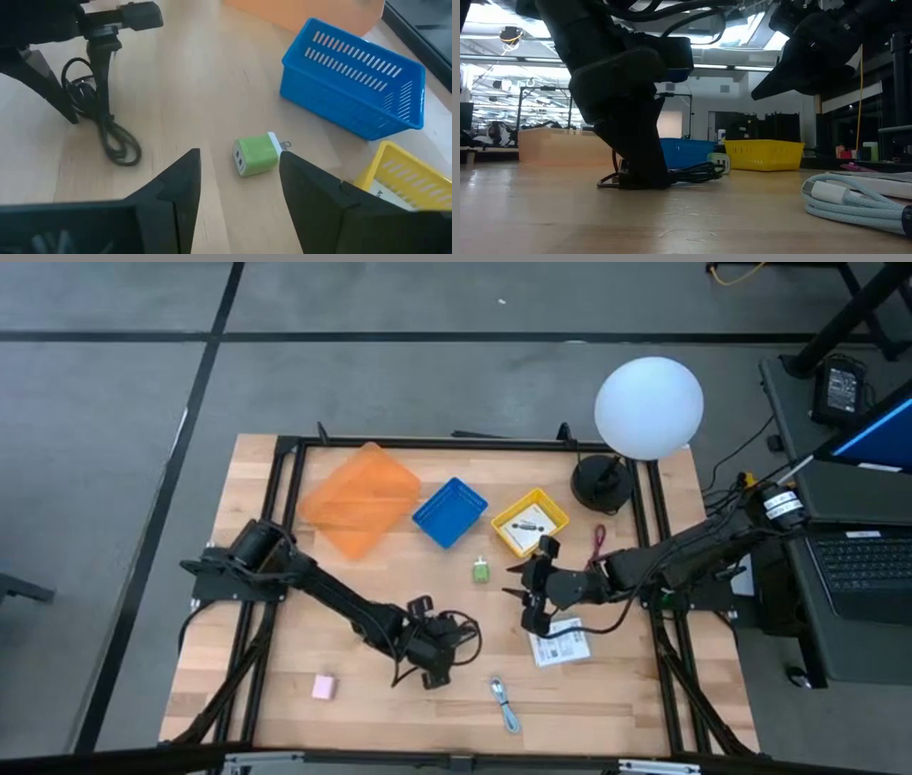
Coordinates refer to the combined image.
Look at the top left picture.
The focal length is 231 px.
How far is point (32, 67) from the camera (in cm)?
18.6
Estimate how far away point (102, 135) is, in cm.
22.9
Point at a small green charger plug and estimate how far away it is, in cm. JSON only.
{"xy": [256, 155], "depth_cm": 21.0}
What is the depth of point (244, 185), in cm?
22.6
